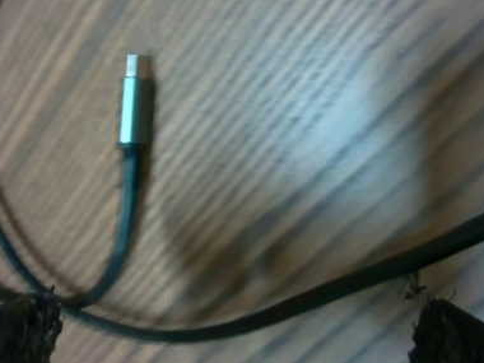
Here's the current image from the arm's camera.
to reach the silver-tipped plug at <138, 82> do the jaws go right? No.
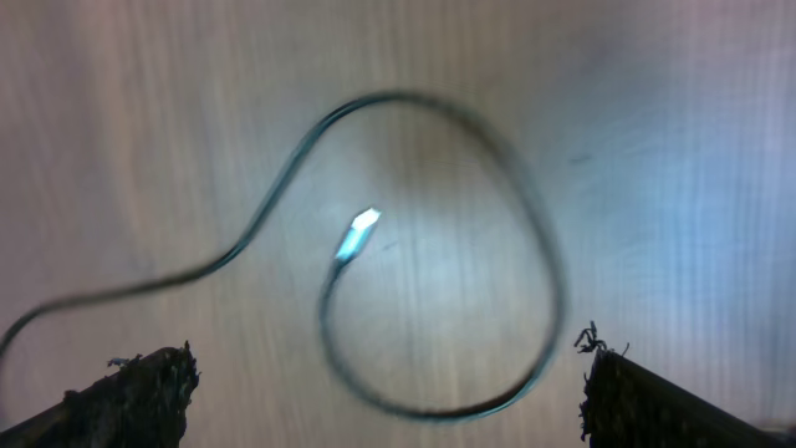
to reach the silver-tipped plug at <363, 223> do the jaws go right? No.
